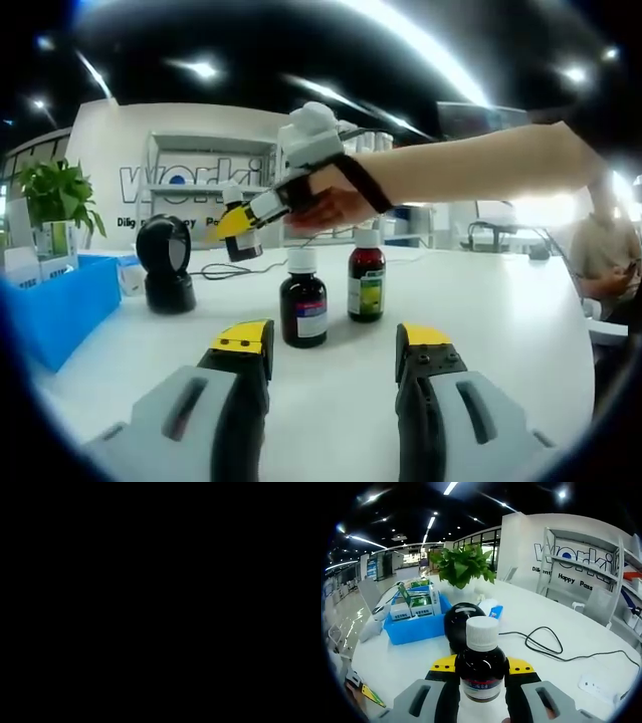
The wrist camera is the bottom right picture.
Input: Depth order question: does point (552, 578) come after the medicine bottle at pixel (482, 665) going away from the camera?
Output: yes
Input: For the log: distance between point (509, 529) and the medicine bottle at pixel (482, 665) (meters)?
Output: 3.303 m
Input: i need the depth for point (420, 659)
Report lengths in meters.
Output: 0.207 m
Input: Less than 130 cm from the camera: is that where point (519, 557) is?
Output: no
